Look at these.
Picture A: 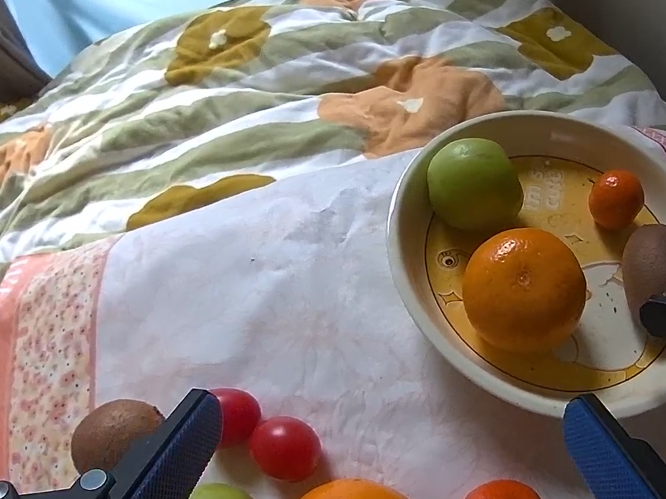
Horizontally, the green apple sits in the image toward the right.
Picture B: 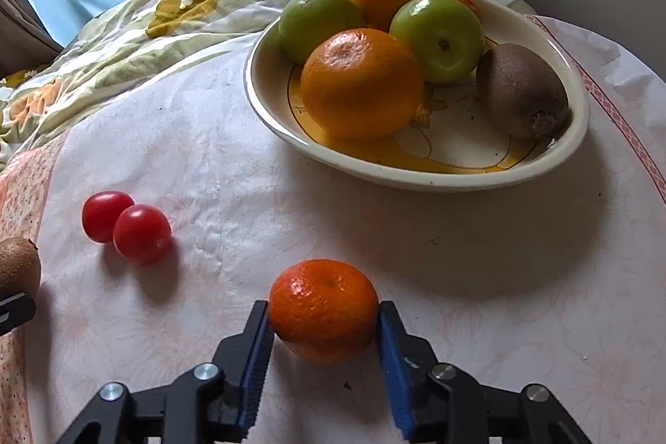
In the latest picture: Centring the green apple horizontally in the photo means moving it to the left.
